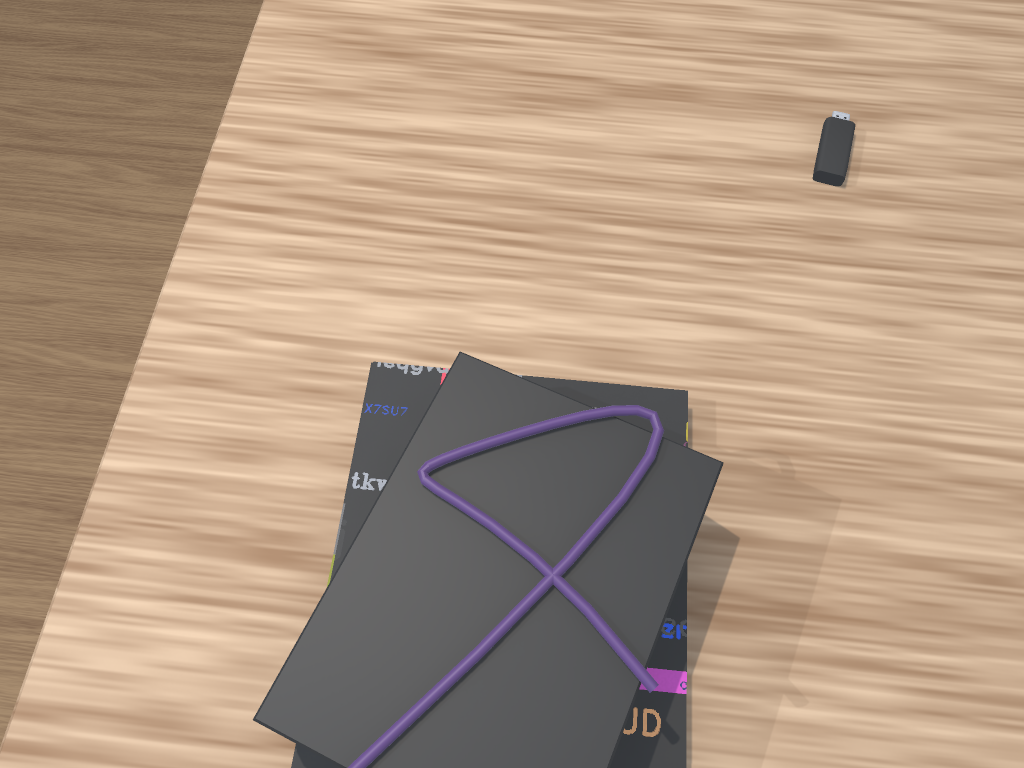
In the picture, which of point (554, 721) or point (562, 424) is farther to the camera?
point (562, 424)

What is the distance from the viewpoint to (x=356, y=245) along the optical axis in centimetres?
35.5

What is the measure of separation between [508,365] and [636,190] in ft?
0.353

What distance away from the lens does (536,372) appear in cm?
32.8

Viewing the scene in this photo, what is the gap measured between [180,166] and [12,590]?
682 millimetres

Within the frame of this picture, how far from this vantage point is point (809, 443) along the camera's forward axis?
31.5 centimetres

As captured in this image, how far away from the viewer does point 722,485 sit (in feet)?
1.009

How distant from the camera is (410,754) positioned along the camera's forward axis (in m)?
0.222

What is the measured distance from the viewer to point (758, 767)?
0.265m

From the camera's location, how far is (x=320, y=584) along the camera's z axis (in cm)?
29.0

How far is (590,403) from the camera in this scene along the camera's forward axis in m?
0.309

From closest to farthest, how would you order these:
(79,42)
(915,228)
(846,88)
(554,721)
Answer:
1. (554,721)
2. (915,228)
3. (846,88)
4. (79,42)

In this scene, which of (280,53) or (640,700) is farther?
(280,53)

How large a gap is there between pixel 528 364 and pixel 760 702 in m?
0.151

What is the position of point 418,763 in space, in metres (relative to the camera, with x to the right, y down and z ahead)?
(-0.026, 0.104, 0.221)

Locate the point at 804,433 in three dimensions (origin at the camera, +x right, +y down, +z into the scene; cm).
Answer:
(11.5, 2.0, 31.7)

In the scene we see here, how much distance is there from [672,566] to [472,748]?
0.257ft

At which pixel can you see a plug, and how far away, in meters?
[834,149], 0.370 meters
